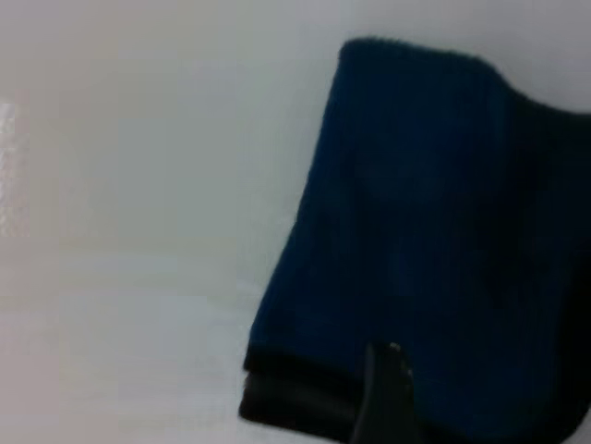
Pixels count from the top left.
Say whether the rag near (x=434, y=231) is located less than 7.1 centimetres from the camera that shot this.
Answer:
Nope
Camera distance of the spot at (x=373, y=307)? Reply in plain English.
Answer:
Looks like 17.5 centimetres.
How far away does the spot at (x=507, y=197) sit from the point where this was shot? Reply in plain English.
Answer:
It's 17.4 centimetres away.
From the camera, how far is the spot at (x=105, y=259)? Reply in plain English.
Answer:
The spot at (x=105, y=259) sits about 19.3 centimetres away.
